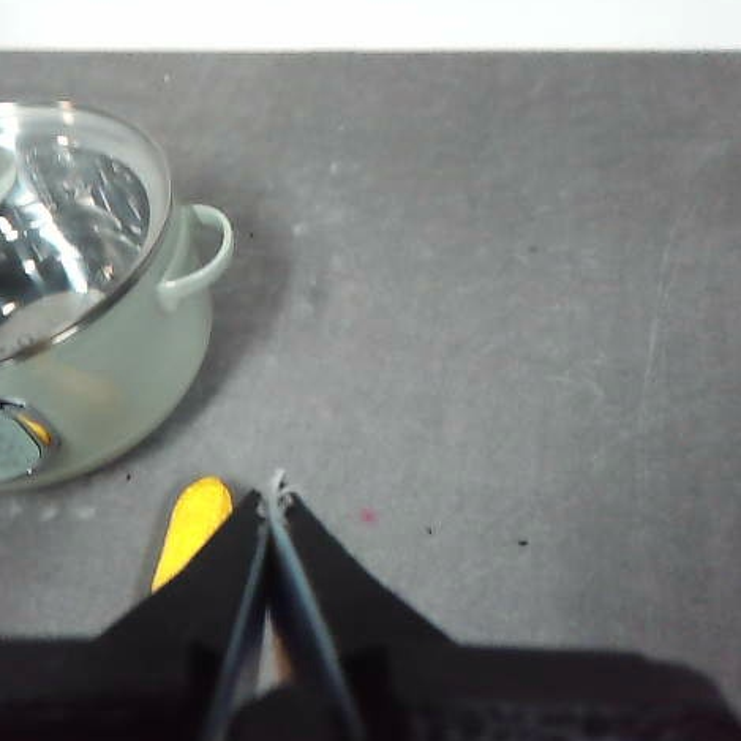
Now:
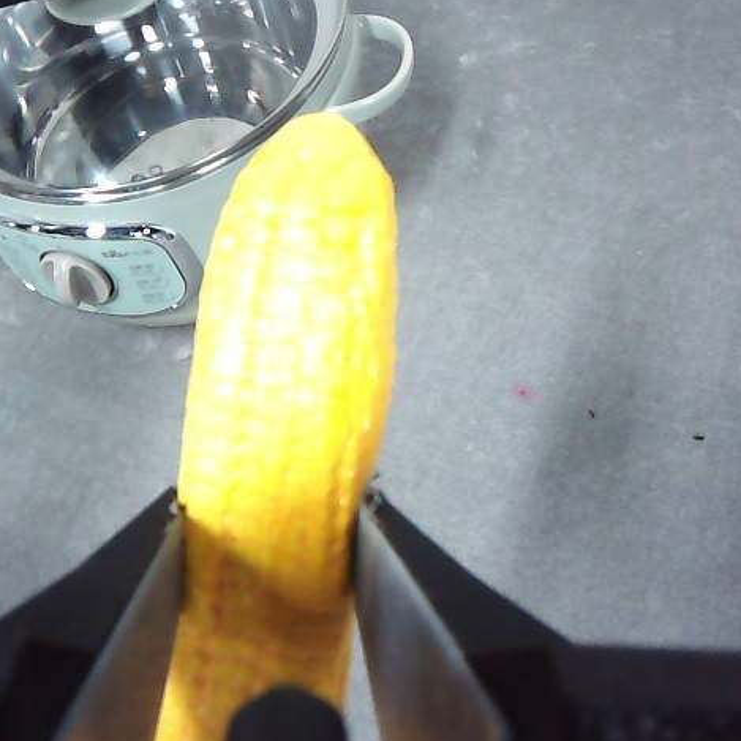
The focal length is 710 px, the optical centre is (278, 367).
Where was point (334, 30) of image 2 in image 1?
[161, 220]
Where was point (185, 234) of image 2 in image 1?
[35, 403]
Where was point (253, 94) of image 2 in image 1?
[105, 268]
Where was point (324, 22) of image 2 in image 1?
[155, 212]
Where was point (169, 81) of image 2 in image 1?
[28, 263]
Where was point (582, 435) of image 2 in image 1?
[423, 552]
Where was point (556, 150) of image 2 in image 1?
[379, 300]
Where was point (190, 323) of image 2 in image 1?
[53, 484]
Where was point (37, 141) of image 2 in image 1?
out of view
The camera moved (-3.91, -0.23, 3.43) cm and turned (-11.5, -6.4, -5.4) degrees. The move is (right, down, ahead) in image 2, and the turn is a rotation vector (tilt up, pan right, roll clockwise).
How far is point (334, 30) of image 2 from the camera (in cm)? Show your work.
Match in image 1: (161, 220)
Lens distortion: small
With the camera's turn undone = (161, 220) rotated by (11.5, 6.4, 5.4) degrees = (258, 58)
Disparity in x = 258 - 334 = -76 px
Pixels from centre = 258 - 278 = -20 px
Depth = (focal length · move right - pixels from centre · move ahead) / disparity = (710 · (-3.91) - (-20) · 3.43) / (-76) = (-2776.1 - (-68.6)) / (-76) = -2707.5 / (-76) = 35.6 cm
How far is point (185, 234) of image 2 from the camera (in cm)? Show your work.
Match in image 1: (35, 403)
Lens distortion: small
With the camera's turn undone = (35, 403) rotated by (11.5, 6.4, 5.4) degrees = (123, 242)
Disparity in x = 123 - 185 = -62 px
Pixels from centre = 123 - 278 = -155 px
Depth = (focal length · move right - pixels from centre · move ahead) / disparity = (710 · (-3.91) - (-155) · 3.43) / (-62) = (-2776.1 - (-531.65)) / (-62) = -2244.45 / (-62) = 36.2 cm
